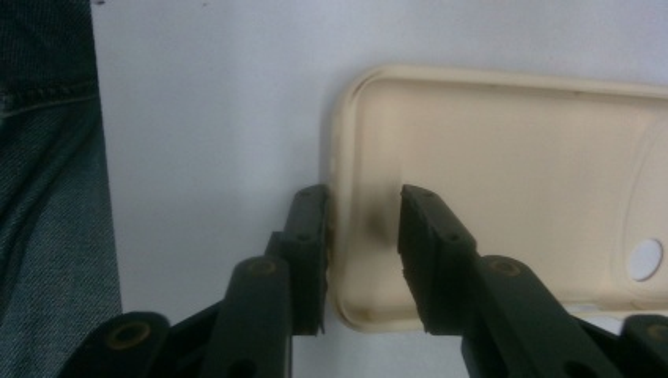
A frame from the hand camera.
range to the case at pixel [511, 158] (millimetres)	118
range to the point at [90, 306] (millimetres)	152
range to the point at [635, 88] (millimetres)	119
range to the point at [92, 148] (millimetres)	168
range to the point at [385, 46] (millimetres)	104
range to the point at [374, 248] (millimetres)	110
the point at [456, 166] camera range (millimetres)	115
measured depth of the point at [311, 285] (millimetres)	72
